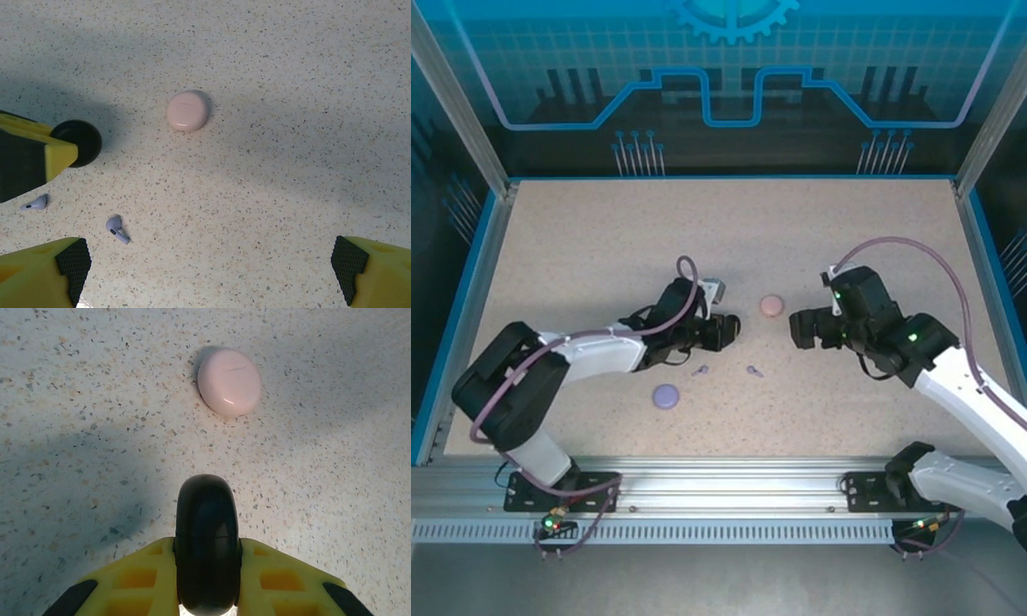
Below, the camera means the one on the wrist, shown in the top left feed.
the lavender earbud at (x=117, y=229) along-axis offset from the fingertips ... 0.14 meters
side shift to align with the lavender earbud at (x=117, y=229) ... left: 0.10 meters
